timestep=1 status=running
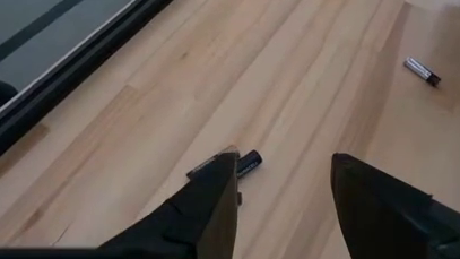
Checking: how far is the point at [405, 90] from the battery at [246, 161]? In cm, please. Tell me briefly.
Approximately 19.4 cm.
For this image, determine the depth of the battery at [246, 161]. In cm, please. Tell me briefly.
Roughly 31.4 cm from the viewpoint.
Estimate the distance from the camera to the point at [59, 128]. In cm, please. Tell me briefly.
Approximately 34.1 cm.
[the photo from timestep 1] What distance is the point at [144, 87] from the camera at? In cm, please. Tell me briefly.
Maybe 36.8 cm.
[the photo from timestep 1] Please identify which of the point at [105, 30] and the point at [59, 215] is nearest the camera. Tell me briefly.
the point at [59, 215]
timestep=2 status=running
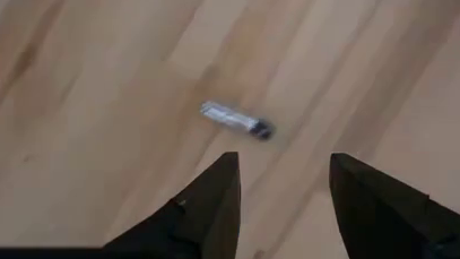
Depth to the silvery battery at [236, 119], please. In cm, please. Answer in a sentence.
It's roughly 21.8 cm from the lens.
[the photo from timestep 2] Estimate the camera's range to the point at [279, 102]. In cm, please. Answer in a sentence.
That's 22.0 cm.
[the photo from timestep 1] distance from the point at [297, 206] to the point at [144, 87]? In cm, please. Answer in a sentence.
That's roughly 18.7 cm.
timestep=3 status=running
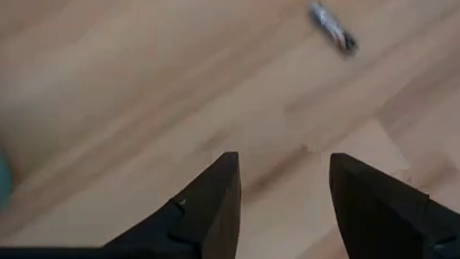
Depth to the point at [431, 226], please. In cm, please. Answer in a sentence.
It's roughly 6.2 cm from the lens.
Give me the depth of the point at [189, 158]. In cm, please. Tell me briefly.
Roughly 24.1 cm from the viewpoint.
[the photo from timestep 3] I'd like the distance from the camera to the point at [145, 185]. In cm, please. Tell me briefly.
Depth: 23.9 cm.
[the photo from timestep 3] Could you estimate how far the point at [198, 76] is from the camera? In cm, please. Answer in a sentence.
I'd estimate 24.5 cm.
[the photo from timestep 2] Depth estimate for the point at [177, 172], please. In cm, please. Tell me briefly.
Around 22.2 cm.
